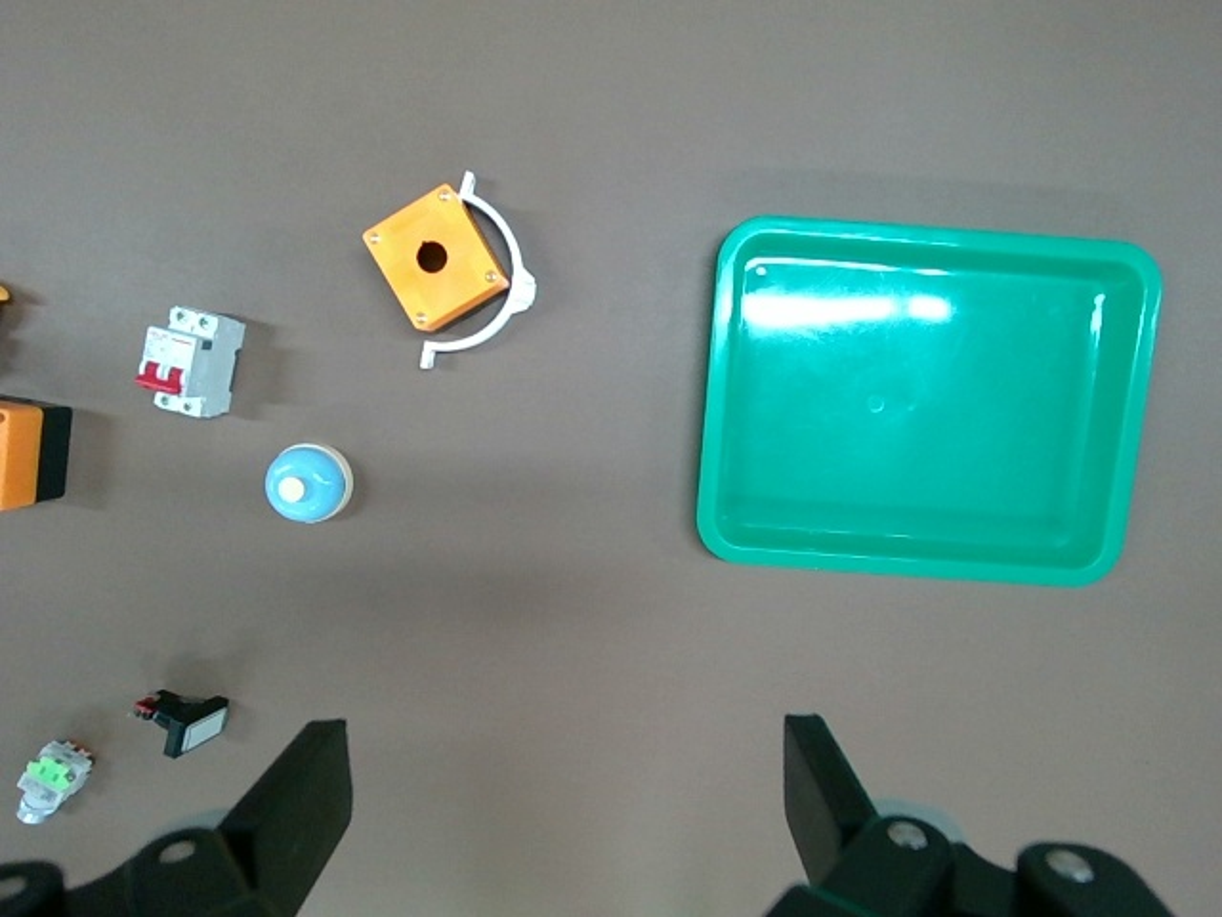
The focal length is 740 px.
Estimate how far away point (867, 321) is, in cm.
57.6
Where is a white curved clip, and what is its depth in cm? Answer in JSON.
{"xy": [524, 287], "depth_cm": 56.6}
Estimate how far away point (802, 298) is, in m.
0.576
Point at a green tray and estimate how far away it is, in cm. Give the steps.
Pixel: (927, 392)
Edges: (708, 386), (1140, 418)
Span in the image = sqrt((1140 - 708)^2 + (418 - 386)^2) = 433 px
Real span ≈ 32.9 cm
Distance = focal length * real span / span in the image = 740 * 32.9 / 433 = 56.2 cm
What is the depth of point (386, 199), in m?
0.573
